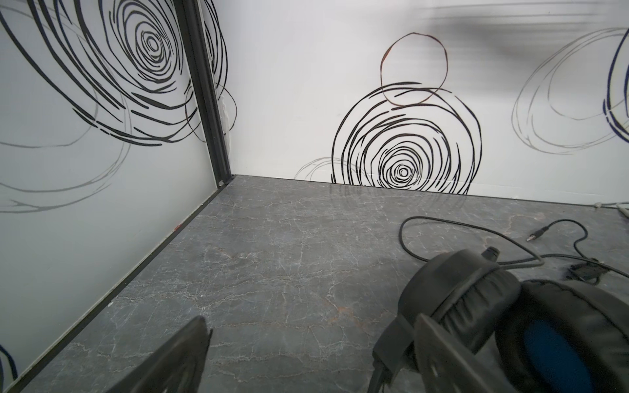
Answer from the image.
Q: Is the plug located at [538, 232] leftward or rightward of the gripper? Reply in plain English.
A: Right, as far as I can tell.
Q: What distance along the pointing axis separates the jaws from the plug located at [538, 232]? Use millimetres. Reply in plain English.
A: 227 millimetres.
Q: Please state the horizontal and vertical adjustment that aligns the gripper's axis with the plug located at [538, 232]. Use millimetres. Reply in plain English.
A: Move 368 millimetres to the right and 114 millimetres down.
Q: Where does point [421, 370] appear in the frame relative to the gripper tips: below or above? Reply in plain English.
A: In the frame, point [421, 370] is below the gripper tips.
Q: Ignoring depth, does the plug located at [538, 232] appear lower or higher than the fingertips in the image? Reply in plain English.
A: The plug located at [538, 232] is higher in the image.
